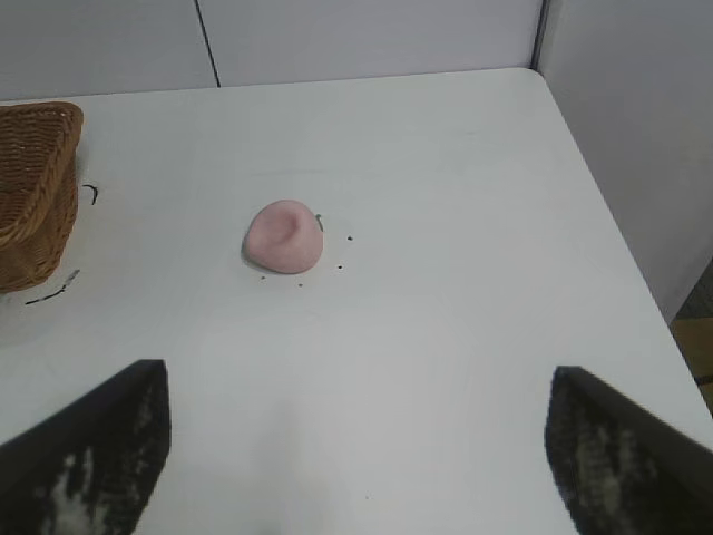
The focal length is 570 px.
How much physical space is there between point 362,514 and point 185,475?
0.114m

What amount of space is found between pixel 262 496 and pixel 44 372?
19.4 cm

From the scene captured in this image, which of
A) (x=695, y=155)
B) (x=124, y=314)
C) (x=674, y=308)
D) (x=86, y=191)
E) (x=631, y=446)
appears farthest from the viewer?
(x=674, y=308)

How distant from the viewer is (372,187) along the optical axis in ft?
1.815

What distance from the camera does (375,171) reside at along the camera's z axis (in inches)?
22.49

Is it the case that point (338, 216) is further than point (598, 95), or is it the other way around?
point (598, 95)

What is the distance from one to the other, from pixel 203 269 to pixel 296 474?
0.202 m

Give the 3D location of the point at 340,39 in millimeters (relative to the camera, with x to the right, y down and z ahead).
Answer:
(-23, -248, 662)

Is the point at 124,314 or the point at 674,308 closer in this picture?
the point at 124,314

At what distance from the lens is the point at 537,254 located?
481 mm

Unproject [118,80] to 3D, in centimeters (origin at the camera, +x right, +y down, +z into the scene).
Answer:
(-28.8, -20.8, 68.7)

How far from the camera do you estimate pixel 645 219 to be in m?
0.856

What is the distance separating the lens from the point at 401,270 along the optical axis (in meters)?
0.475

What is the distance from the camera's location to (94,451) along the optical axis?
0.292 feet

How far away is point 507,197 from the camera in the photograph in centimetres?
53.4

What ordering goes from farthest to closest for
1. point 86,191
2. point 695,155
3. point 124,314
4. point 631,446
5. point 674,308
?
1. point 674,308
2. point 695,155
3. point 86,191
4. point 124,314
5. point 631,446

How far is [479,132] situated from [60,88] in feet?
1.633

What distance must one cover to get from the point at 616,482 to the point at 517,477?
279 mm

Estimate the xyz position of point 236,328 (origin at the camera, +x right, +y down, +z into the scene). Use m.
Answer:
(-0.095, 0.056, 0.440)

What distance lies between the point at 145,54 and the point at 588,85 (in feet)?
1.703

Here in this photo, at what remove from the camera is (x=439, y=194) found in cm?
54.1

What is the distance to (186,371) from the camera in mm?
414

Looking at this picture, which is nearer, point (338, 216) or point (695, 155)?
point (338, 216)
